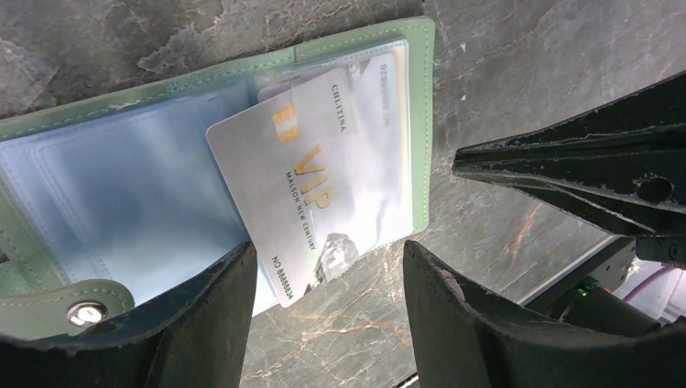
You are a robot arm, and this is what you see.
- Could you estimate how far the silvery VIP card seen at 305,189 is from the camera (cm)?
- 14.9 cm
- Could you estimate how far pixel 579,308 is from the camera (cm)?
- 34.1 cm
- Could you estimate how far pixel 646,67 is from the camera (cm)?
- 27.1 cm
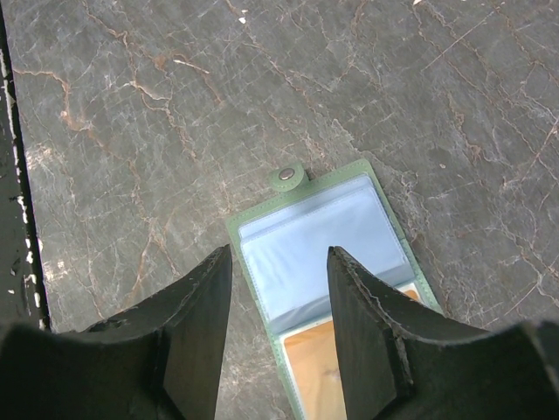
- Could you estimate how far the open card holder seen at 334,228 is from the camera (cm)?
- 23.5 cm
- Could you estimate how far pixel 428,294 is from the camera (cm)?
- 22.5 cm
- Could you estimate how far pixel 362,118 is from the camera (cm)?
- 25.7 cm
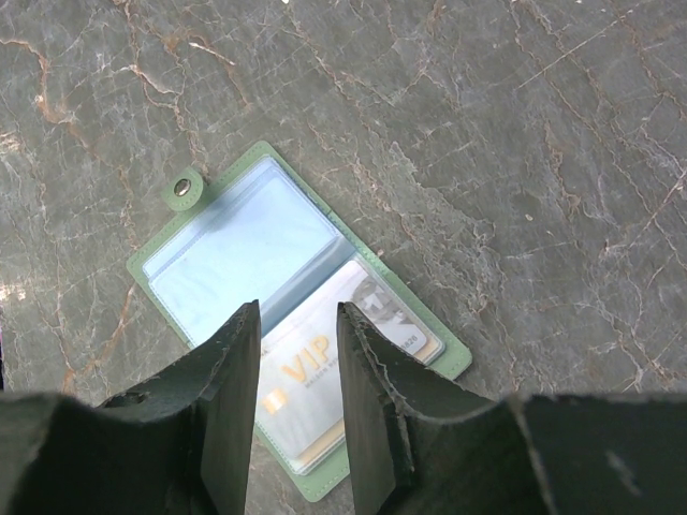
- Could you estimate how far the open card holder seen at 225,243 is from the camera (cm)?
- 23.9 cm
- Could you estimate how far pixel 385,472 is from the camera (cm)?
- 6.8 cm
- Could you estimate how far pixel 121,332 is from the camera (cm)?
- 24.6 cm
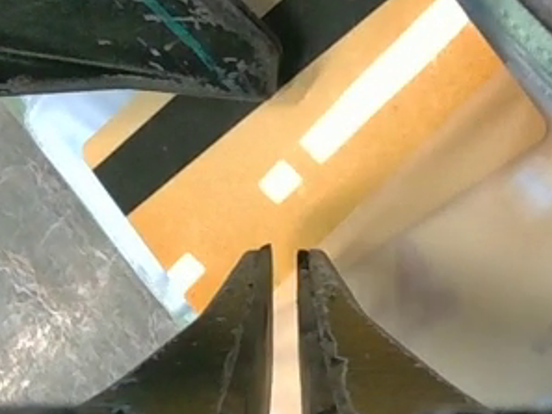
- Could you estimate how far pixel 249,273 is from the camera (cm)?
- 12.8 cm
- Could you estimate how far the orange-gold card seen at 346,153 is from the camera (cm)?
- 15.3 cm
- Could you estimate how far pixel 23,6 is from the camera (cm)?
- 14.4 cm
